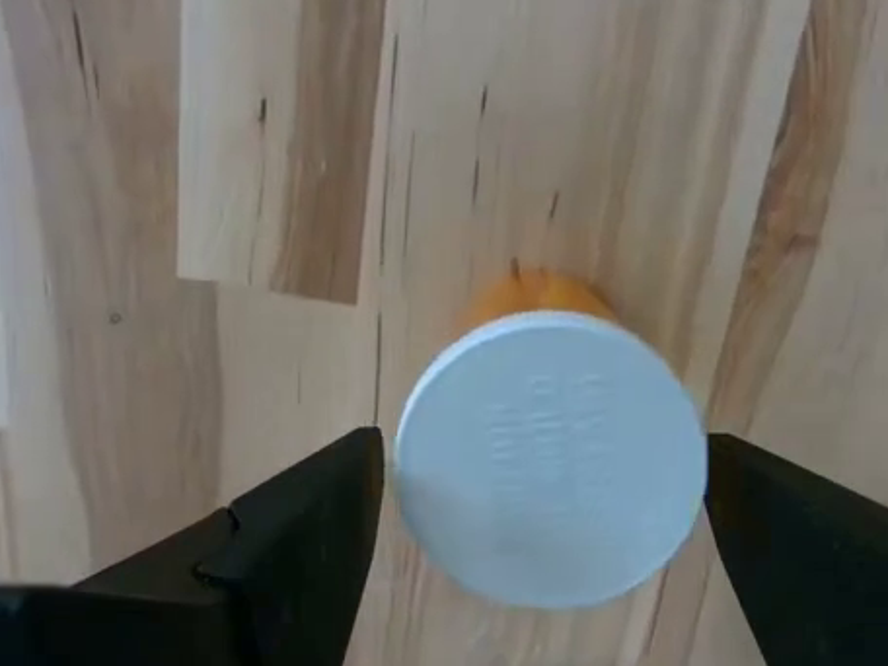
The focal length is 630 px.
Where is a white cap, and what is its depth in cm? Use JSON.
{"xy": [554, 441], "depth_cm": 9.1}
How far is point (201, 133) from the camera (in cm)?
14.2
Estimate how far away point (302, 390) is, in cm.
15.8
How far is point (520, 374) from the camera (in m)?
0.090
